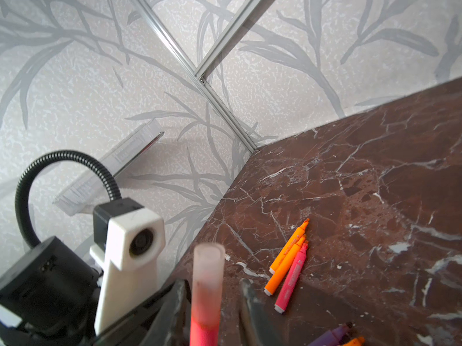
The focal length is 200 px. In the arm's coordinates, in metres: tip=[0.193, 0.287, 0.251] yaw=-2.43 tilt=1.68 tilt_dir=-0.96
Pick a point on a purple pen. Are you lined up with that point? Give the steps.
Purple pen: pixel (328, 337)
Where the gripper would land, going straight down: (211, 291)
Gap right in the image ≈ -0.010 m (measured in the arm's xy plane; from this camera angle, the point appears right of the landing spot)
Gap up in the image ≈ 0.094 m (measured in the arm's xy plane; from this camera angle, the point appears below the landing spot)
Image right, in the arm's axes = (cos(yaw), sin(yaw)) = (cos(-2.43), sin(-2.43)) = (-0.757, -0.653)
Image up, in the arm's axes = (-sin(yaw), cos(yaw)) = (0.653, -0.757)
Move = gap right × image right + gap up × image up = -0.010 × (-0.757, -0.653) + 0.094 × (0.653, -0.757) = (0.069, -0.065) m
New position = tip + move = (0.193, 0.287) + (0.069, -0.065) = (0.262, 0.222) m
Distance to move = √(0.069² + (-0.065)²) = 0.095 m
Lined up (within 0.02 m)? 0.095 ≥ 0.02, so no
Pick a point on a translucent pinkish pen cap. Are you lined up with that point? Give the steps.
Translucent pinkish pen cap: pixel (208, 252)
Where the gripper would land, going straight down: (211, 291)
Gap right in the image ≈ 0.012 m
Gap up in the image ≈ 0.003 m
Image right, in the arm's axes = (cos(yaw), sin(yaw)) = (cos(-2.43), sin(-2.43)) = (-0.757, -0.653)
Image up, in the arm's axes = (-sin(yaw), cos(yaw)) = (0.653, -0.757)
Move = gap right × image right + gap up × image up = 0.012 × (-0.757, -0.653) + 0.003 × (0.653, -0.757) = (-0.007, -0.010) m
New position = tip + move = (0.193, 0.287) + (-0.007, -0.010) = (0.186, 0.277) m
Distance to move = √((-0.007)² + (-0.010)²) = 0.012 m
Lined up (within 0.02 m)? 0.012 < 0.02, so yes
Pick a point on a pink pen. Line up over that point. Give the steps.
Pink pen: pixel (285, 293)
Where the gripper would land, going straight down: (211, 291)
Gap right in the image ≈ -0.037 m (measured in the arm's xy plane; from this camera angle, the point appears right of the landing spot)
Gap up in the image ≈ 0.167 m
Image right, in the arm's axes = (cos(yaw), sin(yaw)) = (cos(-2.43), sin(-2.43)) = (-0.757, -0.653)
Image up, in the arm's axes = (-sin(yaw), cos(yaw)) = (0.653, -0.757)
Move = gap right × image right + gap up × image up = -0.037 × (-0.757, -0.653) + 0.167 × (0.653, -0.757) = (0.137, -0.102) m
New position = tip + move = (0.193, 0.287) + (0.137, -0.102) = (0.330, 0.185) m
Distance to move = √(0.137² + (-0.102)²) = 0.171 m
Lined up before the move (within 0.02 m)? 0.171 ≥ 0.02, so no
